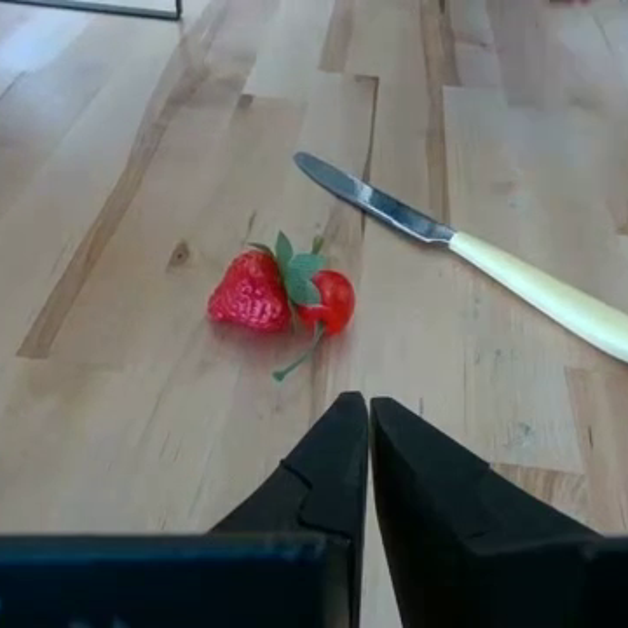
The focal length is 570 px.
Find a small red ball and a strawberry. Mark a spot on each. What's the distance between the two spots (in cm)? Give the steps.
Small red ball: pixel (330, 300), depth ~ 22.5 cm
Strawberry: pixel (252, 293), depth ~ 22.1 cm
Offset across the image ~ 3.1 cm
Depth offset = 22.5 - 22.1 = 0.4 cm
Total distance = sqrt(offset across the image**2 + depth offset**2) = sqrt(3.1**2 + 0.4**2) = 3.1 cm
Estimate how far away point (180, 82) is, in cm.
36.8
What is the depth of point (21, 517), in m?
0.18
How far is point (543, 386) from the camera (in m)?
0.23
